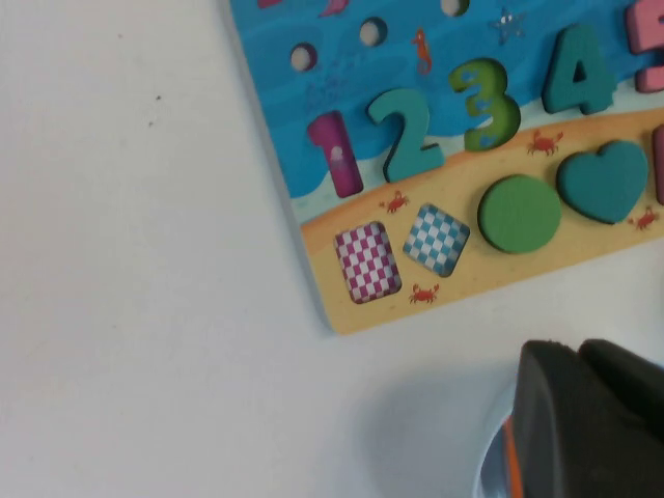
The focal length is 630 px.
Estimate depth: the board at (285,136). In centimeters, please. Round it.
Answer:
Roughly 28 cm.
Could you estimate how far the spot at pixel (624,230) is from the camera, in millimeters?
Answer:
Roughly 275 mm.
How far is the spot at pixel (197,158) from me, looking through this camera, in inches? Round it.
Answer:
Roughly 11 in.
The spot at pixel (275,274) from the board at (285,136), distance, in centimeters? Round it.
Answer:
Roughly 6 cm.
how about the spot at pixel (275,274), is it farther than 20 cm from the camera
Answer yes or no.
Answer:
Yes.
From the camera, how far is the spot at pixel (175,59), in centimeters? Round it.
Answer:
Roughly 28 cm.
